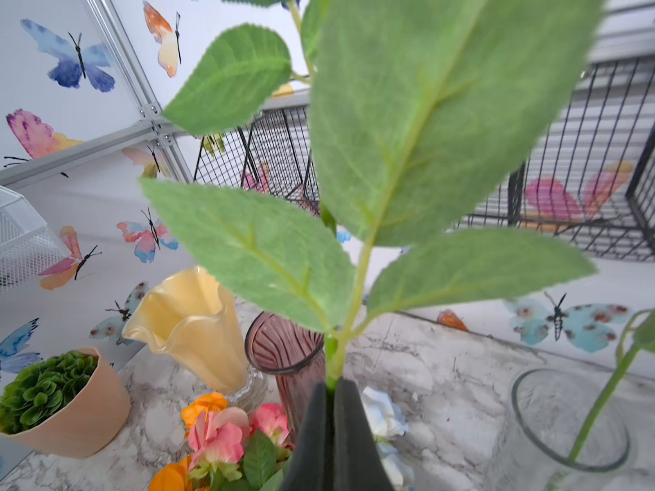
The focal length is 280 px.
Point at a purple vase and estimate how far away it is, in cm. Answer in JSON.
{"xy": [284, 350], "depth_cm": 32.3}
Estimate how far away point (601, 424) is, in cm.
21.4
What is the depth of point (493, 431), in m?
0.38
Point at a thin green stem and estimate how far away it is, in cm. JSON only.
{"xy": [582, 440], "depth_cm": 20.7}
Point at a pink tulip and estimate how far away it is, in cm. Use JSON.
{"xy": [268, 418], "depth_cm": 38.3}
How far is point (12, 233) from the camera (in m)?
0.38
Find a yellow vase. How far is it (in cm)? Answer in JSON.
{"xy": [208, 336], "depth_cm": 35.7}
